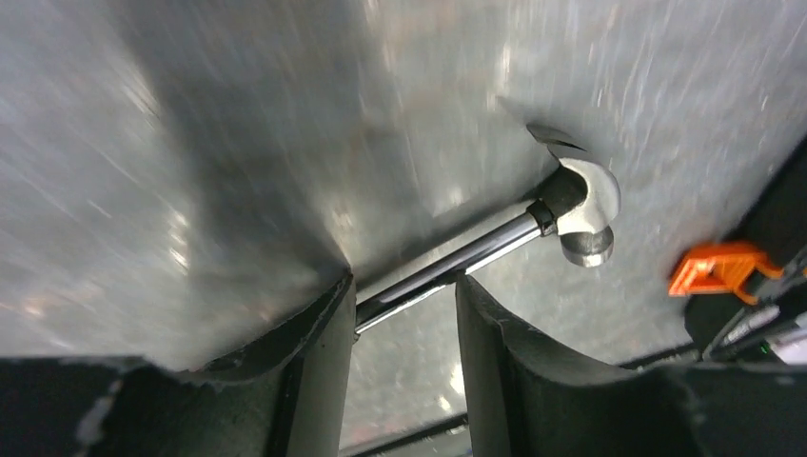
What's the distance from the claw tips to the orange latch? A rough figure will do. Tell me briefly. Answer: I'd put it at 0.22m.
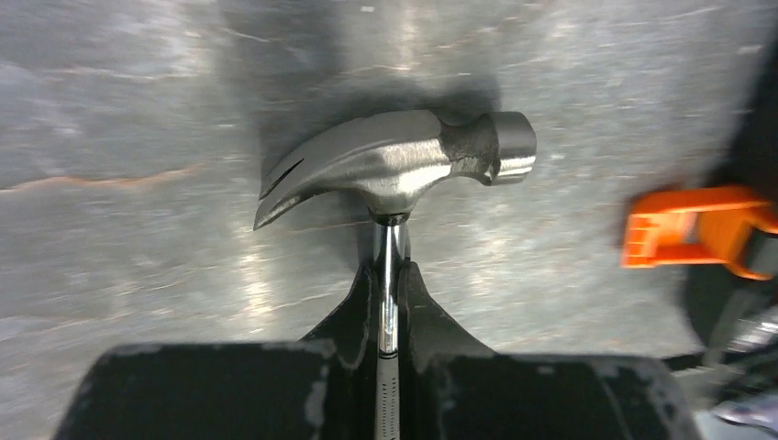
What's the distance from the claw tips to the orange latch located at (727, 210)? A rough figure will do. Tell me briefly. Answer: I'd put it at 0.13m.
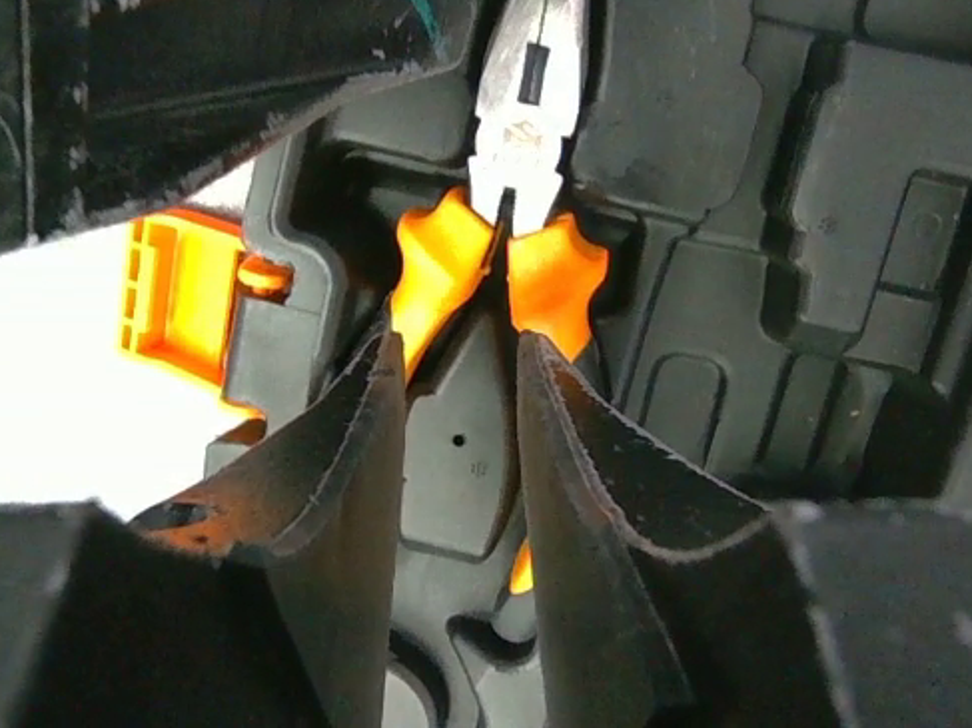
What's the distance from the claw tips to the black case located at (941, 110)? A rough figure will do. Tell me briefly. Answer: I'd put it at 0.10m.
